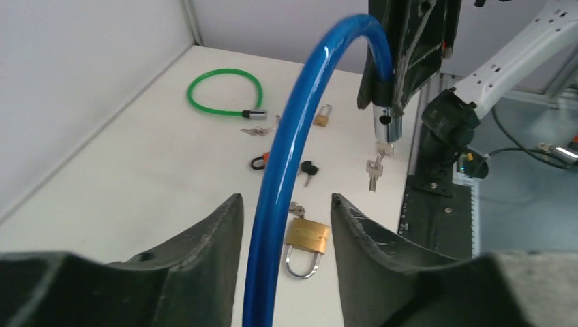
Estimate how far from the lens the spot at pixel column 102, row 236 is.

53.1 centimeters

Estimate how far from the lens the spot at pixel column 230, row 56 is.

89.2 centimeters

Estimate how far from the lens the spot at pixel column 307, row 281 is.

46.8 centimeters

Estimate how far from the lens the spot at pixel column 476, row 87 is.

48.1 centimeters

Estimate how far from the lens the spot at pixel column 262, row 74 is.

82.4 centimeters

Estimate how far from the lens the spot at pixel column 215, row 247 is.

8.6 centimeters

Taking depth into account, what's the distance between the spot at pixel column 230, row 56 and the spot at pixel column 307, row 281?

70.2 centimeters

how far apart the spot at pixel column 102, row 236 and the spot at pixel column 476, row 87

70.4 centimeters

